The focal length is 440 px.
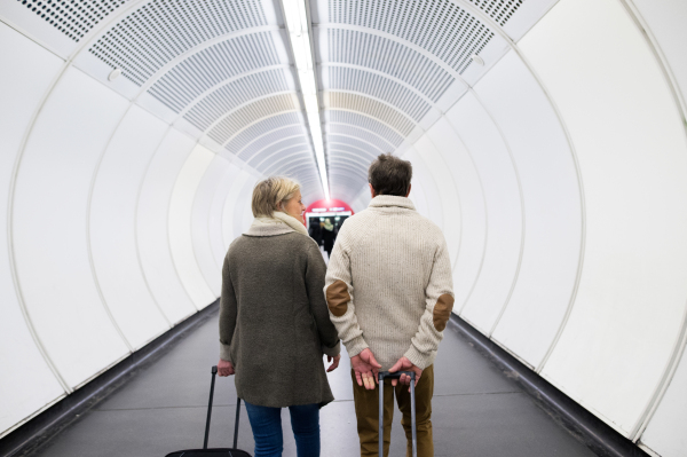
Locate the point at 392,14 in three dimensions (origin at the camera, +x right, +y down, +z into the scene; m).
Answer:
(0.62, -2.71, 5.59)

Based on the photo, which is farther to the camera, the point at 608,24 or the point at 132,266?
the point at 132,266

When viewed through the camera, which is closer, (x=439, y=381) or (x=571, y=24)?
(x=571, y=24)

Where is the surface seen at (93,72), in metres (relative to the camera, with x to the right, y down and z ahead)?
(-2.65, -1.65, 4.69)

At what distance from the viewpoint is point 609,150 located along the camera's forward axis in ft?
12.4

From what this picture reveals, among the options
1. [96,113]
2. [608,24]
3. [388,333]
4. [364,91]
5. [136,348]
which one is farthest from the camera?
[364,91]

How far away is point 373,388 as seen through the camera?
2.53 metres

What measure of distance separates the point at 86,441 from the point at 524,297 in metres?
4.94

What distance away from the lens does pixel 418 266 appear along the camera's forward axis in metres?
2.42

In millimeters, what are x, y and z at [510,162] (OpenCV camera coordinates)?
(2199, -877, 5836)

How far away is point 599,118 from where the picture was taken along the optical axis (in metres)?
3.83

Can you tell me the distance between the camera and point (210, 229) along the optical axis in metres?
11.7

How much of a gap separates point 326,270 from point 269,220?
428 mm

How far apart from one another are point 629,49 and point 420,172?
744 centimetres

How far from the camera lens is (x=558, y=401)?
436 centimetres

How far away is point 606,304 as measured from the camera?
3.90 m

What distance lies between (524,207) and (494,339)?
6.29 feet

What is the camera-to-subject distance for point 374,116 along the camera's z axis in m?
10.1

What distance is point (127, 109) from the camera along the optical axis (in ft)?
18.7

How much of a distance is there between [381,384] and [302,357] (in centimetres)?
45

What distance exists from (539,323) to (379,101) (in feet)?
18.5

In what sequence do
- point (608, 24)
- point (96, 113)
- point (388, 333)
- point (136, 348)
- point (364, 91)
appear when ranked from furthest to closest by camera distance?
point (364, 91) > point (136, 348) > point (96, 113) > point (608, 24) > point (388, 333)

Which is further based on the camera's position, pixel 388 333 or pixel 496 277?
pixel 496 277
